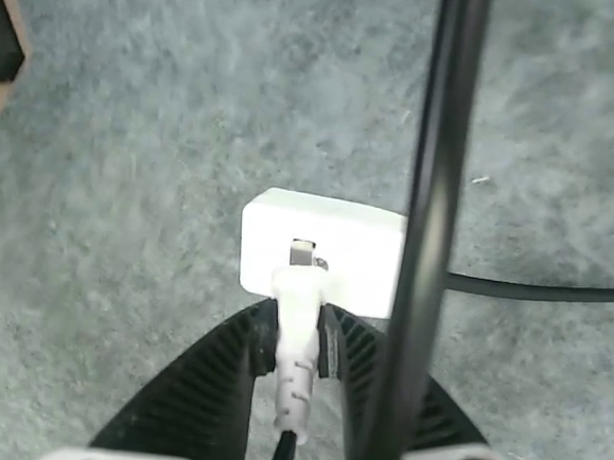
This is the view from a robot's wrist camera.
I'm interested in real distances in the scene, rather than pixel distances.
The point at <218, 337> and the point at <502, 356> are 0.09 metres apart.
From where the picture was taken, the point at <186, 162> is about 0.16 metres away.
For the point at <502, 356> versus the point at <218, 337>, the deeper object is the point at <502, 356>.
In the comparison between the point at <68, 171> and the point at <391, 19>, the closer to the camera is the point at <391, 19>.
